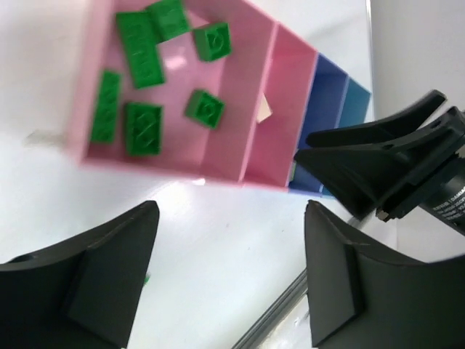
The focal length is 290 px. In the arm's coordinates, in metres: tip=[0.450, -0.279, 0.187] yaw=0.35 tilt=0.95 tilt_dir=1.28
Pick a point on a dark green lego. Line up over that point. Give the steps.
Dark green lego: at (205, 108)
Going straight down, the gripper lands at: (116, 170)
Error right in the picture ≈ 0.088 m
Error up in the picture ≈ 0.060 m
Picture right, in the arm's axes = (cos(yaw), sin(yaw)) = (cos(0.35), sin(0.35)) = (0.939, 0.343)
Picture up, in the arm's axes = (-sin(yaw), cos(yaw)) = (-0.343, 0.939)
Move = error right · picture right + error up · picture up = 0.088 · (0.939, 0.343) + 0.060 · (-0.343, 0.939) = (0.062, 0.087) m
New position = tip + move = (0.450, -0.279) + (0.062, 0.087) = (0.512, -0.192) m
Length of the move = √(0.062² + 0.087²) = 0.107 m
Lined up before the move (within 0.02 m)? 0.107 ≥ 0.02, so no
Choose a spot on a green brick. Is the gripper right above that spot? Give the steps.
Green brick: at (134, 25)
Going straight down, the gripper lands at: (116, 170)
Error right in the picture ≈ 0.014 m
Error up in the picture ≈ 0.128 m
Picture right, in the arm's axes = (cos(yaw), sin(yaw)) = (cos(0.35), sin(0.35)) = (0.939, 0.343)
Picture up, in the arm's axes = (-sin(yaw), cos(yaw)) = (-0.343, 0.939)
Move = error right · picture right + error up · picture up = 0.014 · (0.939, 0.343) + 0.128 · (-0.343, 0.939) = (-0.031, 0.125) m
New position = tip + move = (0.450, -0.279) + (-0.031, 0.125) = (0.419, -0.154) m
Length of the move = √((-0.031)² + 0.125²) = 0.129 m
Lined up (within 0.02 m)? 0.129 ≥ 0.02, so no
